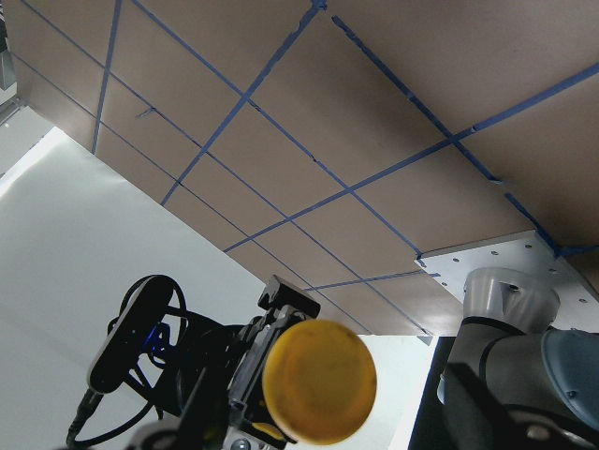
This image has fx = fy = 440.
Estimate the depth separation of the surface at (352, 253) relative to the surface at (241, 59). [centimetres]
32.5 cm
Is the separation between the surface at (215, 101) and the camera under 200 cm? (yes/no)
Yes
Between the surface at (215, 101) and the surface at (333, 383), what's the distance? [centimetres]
70.6 cm
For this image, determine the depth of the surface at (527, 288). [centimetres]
71.1 cm
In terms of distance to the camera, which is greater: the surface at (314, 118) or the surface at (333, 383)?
The surface at (314, 118)
